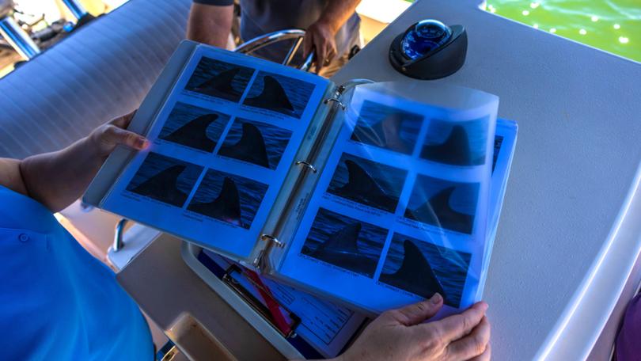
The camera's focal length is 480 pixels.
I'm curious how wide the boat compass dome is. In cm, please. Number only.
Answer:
12.3
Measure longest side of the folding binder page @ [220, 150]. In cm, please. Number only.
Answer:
26.2
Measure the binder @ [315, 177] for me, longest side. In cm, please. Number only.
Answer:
47.1
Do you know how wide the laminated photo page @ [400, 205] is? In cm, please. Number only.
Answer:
21.7
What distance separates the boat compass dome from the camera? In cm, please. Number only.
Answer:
74.7
